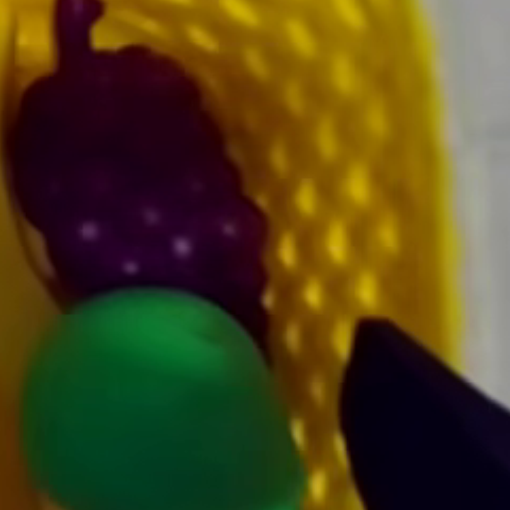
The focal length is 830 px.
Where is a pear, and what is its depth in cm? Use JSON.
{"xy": [158, 411], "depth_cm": 18.2}
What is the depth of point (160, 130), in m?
0.23
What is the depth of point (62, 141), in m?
0.23
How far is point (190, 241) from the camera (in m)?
0.23
